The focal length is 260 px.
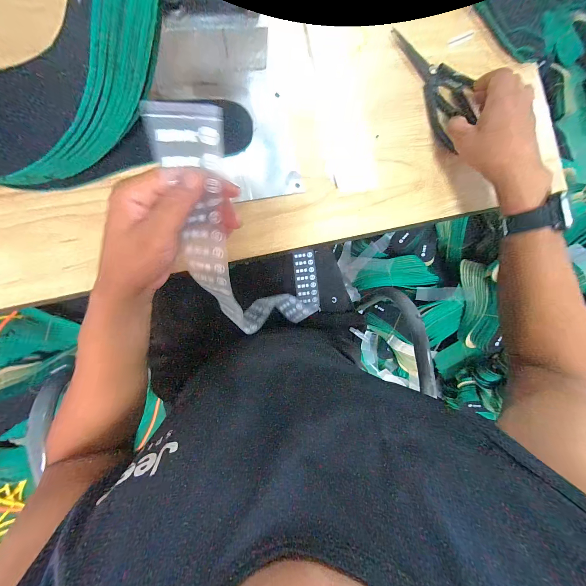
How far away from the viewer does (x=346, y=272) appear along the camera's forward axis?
0.974 m

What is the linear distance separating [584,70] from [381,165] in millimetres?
1630

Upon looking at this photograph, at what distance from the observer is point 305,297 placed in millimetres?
501

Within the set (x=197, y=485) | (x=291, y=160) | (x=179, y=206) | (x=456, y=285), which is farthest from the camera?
(x=456, y=285)

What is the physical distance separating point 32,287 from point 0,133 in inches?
6.24

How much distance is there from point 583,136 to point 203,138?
5.667 feet

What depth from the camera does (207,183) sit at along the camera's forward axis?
0.193m

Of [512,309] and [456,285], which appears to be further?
[456,285]

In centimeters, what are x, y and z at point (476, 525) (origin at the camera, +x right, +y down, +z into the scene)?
(13.9, 17.7, 19.5)

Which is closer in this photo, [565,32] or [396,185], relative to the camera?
[396,185]

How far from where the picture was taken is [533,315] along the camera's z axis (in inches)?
11.87

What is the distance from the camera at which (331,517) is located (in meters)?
0.252

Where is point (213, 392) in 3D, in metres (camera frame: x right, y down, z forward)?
(-0.101, 0.126, 0.323)

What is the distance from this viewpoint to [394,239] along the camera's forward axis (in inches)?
33.91

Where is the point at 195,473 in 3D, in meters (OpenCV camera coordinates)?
(-0.101, 0.186, 0.264)

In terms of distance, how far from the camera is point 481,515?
194 millimetres

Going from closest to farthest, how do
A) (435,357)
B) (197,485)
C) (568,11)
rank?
(197,485)
(435,357)
(568,11)

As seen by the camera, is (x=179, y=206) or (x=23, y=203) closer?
(x=179, y=206)

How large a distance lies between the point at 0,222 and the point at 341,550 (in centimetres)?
47.3

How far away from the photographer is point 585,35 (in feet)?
3.750

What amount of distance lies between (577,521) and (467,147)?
33.5cm

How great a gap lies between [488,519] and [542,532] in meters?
0.033

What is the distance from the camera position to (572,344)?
26.9 centimetres
